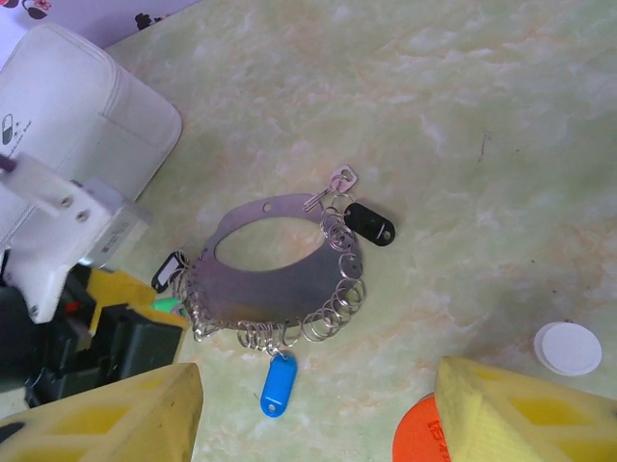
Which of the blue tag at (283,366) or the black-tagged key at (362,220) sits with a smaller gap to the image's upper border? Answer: the black-tagged key
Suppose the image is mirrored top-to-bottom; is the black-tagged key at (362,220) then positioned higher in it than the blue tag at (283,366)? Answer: no
